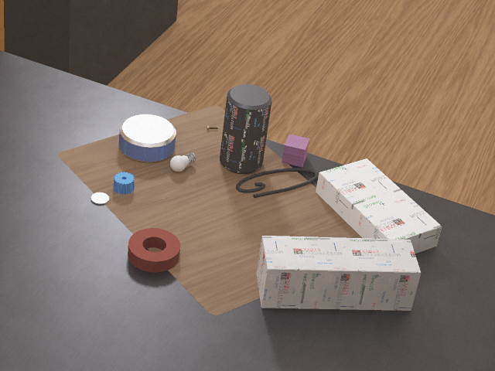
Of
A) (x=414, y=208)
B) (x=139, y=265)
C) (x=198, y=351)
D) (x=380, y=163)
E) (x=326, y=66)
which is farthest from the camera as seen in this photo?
(x=326, y=66)

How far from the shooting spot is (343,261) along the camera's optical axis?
4.957ft

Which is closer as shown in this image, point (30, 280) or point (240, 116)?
point (30, 280)

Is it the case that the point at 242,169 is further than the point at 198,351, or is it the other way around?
the point at 242,169

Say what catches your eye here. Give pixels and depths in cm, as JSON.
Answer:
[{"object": "can", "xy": [147, 138], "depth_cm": 174.1}, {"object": "gear", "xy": [124, 183], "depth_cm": 167.3}]

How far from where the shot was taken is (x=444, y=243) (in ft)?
5.501

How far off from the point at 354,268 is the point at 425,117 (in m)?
2.040

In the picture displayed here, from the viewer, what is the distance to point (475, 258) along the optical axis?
1.656 m

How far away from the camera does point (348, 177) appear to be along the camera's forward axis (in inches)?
67.51

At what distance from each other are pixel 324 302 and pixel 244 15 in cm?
244.4

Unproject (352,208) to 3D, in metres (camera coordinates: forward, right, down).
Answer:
(1.667, 0.149, 0.032)

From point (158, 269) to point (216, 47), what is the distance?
2.186 m

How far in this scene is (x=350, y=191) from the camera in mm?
1688

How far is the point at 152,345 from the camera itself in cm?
144.7

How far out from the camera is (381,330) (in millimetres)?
1515

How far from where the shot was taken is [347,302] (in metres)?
1.531

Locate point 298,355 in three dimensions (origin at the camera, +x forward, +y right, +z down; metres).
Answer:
(1.461, 0.064, 0.213)

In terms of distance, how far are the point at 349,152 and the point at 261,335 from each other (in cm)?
184.3
